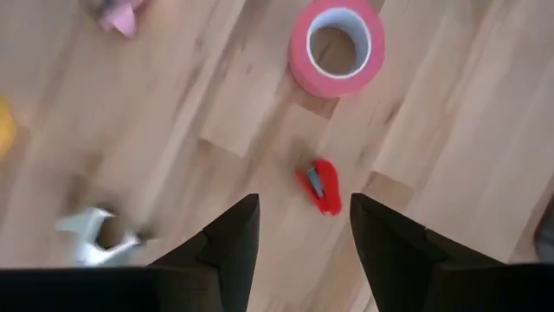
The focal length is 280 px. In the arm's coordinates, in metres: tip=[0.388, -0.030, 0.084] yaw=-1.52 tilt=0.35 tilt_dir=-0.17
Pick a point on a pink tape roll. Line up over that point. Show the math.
Pink tape roll: at (349, 16)
Going straight down, the gripper lands at: (285, 179)
Gap right in the image ≈ 0.036 m
Gap up in the image ≈ 0.104 m
Image right, in the arm's axes = (cos(yaw), sin(yaw)) = (cos(-1.52), sin(-1.52)) = (0.051, -0.999)
Image up, in the arm's axes = (-sin(yaw), cos(yaw)) = (0.999, 0.051)
Move = gap right × image right + gap up × image up = 0.036 × (0.051, -0.999) + 0.104 × (0.999, 0.051) = (0.106, -0.031) m
Target = tip + move = (0.388, -0.030) + (0.106, -0.031) = (0.494, -0.061) m
Distance to move = √(0.106² + (-0.031)²) = 0.110 m
Lined up before the move (within 0.02 m)? 0.110 ≥ 0.02, so no
